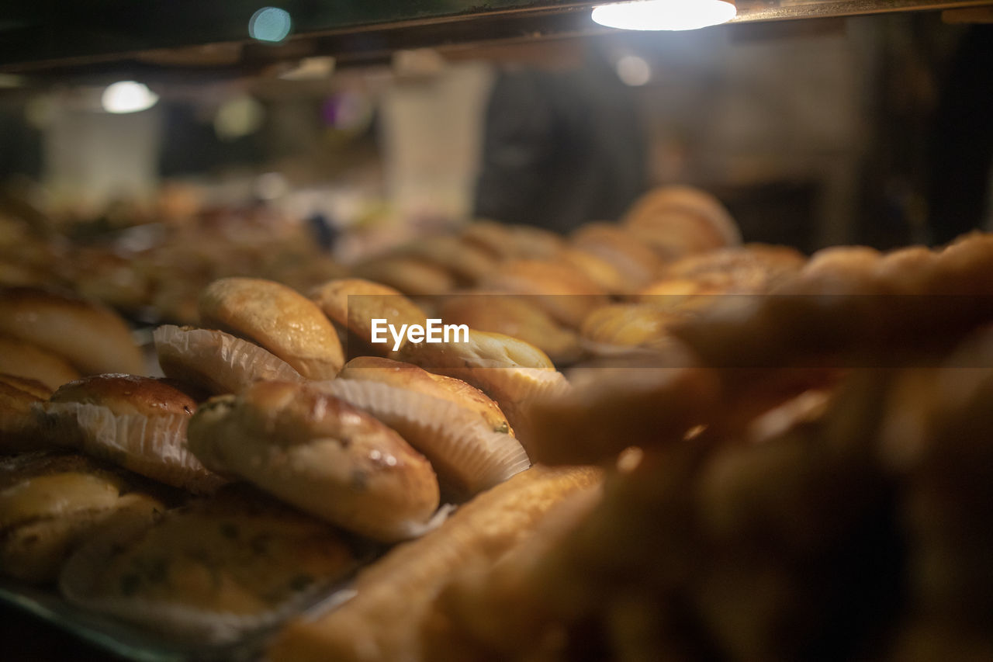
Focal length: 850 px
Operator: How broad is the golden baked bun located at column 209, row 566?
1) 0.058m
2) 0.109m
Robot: 1
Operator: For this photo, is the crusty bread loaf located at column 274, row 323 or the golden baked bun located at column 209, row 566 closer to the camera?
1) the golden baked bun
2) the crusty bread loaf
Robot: 1
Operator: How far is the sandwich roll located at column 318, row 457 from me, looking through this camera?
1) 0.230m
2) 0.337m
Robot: 2
